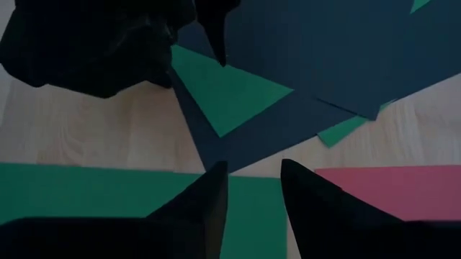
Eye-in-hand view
(1) If I'm the end effector, what's the offset to the green paper sheet located at <233, 93> from my fingertips?
Solution: left 8 mm; up 11 mm; forward 122 mm
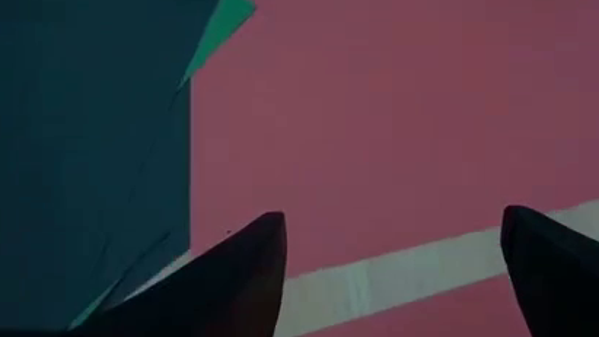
(2) If I'm the end effector, what's the offset to the red sheet located at <453, 78> from my fingertips?
Solution: right 40 mm; up 8 mm; forward 121 mm
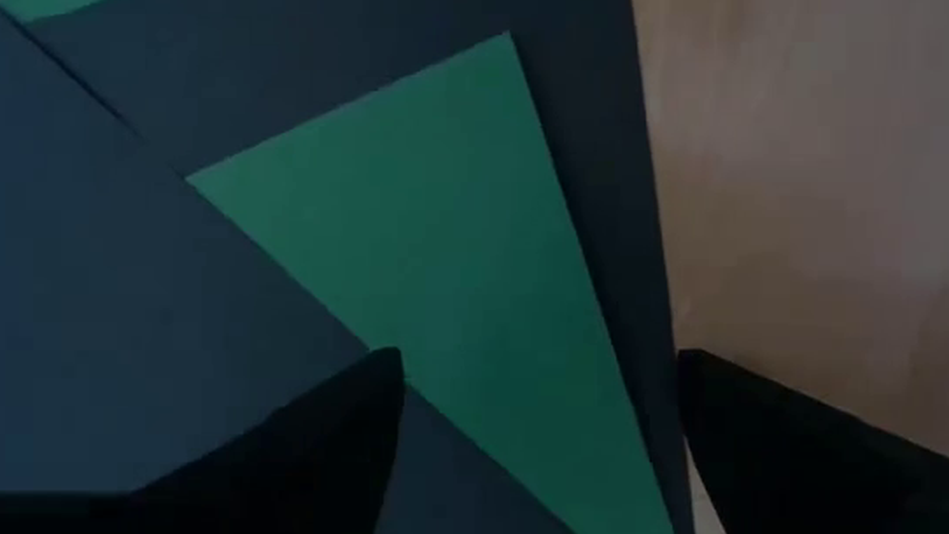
(3) If I'm the end effector, what's the offset to the green sheet located at <398, 200> from my fingertips?
Solution: left 29 mm; up 30 mm; forward 24 mm
